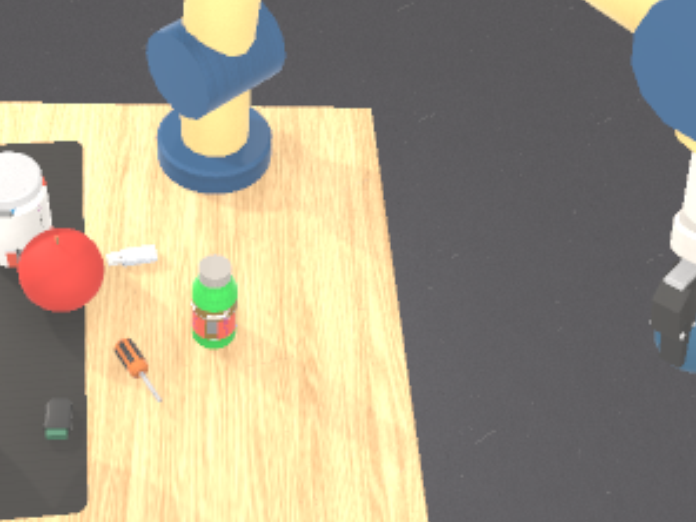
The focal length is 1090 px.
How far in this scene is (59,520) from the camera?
0.921 meters

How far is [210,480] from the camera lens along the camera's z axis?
961mm

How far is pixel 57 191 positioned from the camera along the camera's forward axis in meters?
1.163

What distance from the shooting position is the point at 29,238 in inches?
41.77

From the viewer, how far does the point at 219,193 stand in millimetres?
1181

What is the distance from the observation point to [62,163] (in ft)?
3.908

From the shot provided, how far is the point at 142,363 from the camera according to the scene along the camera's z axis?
1010 millimetres

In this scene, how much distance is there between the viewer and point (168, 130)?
3.914 ft
